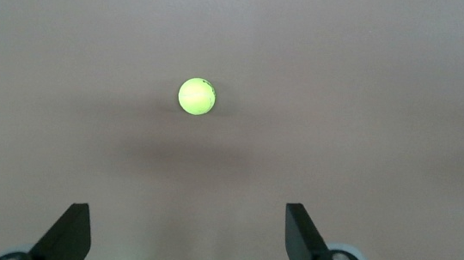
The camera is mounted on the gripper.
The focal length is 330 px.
How close are the fingertips to the yellow-green tennis ball, distance-wise (inches)?
=> 16.6 inches
